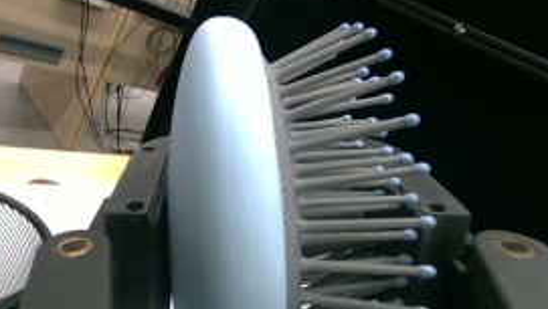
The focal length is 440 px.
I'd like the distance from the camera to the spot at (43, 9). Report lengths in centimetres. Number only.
127

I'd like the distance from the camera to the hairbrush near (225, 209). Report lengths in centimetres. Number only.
7

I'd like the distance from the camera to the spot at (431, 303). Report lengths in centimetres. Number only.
9

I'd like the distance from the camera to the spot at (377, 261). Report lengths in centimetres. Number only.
9

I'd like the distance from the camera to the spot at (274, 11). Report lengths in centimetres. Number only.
146

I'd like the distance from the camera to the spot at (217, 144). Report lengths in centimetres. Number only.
7

